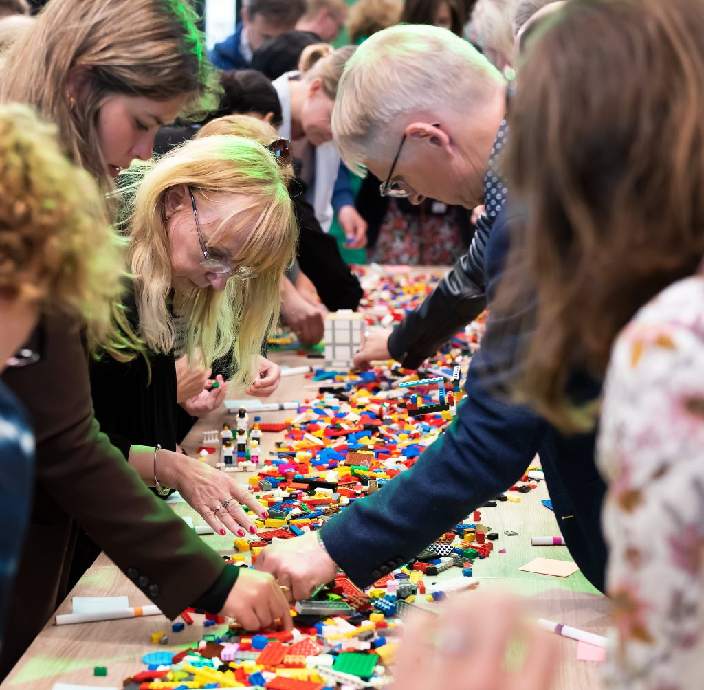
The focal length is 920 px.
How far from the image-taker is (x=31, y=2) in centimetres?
450

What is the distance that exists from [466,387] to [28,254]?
788 mm

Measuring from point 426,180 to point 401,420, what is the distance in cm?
81

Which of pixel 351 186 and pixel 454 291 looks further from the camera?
pixel 351 186

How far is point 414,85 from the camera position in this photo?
6.24ft

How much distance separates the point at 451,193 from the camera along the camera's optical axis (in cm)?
208

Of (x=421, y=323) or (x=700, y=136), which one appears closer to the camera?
(x=700, y=136)

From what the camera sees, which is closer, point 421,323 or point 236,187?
point 236,187

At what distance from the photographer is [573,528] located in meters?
1.64

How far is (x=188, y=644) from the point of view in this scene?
1490 mm

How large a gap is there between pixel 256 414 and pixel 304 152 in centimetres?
201

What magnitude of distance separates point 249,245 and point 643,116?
55.7 inches

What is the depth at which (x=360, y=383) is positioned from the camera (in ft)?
10.0

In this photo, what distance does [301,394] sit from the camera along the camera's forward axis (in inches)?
116

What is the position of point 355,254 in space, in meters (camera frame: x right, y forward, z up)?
(0.02, 6.04, 0.59)

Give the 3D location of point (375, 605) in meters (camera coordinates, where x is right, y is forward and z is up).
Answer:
(0.04, 1.60, -0.45)

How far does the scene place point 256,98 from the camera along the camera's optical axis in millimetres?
3588

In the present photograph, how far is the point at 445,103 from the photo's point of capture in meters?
1.92

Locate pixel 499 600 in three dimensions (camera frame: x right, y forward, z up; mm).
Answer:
(130, 810, -225)

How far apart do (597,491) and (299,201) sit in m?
2.22

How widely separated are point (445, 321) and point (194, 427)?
849 mm

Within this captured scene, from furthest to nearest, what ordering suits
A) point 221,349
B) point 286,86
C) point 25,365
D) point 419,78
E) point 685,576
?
1. point 286,86
2. point 221,349
3. point 419,78
4. point 25,365
5. point 685,576

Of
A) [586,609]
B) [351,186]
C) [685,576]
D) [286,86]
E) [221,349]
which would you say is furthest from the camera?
[351,186]
